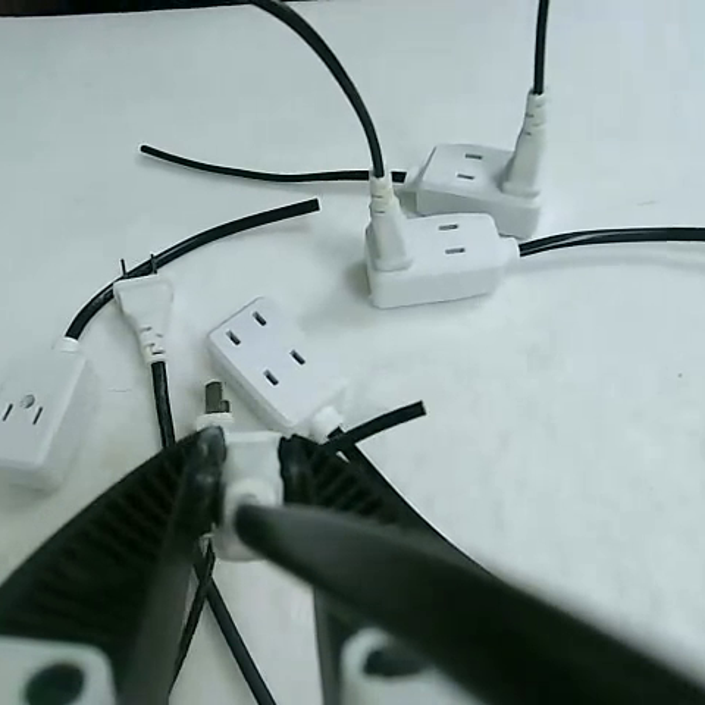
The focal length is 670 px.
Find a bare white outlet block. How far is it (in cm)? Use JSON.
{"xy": [273, 363], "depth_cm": 23.5}
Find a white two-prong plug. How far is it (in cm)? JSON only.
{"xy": [238, 473], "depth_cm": 12.2}
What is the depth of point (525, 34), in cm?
33.7
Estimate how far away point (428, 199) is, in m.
0.276
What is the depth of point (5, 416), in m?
0.242
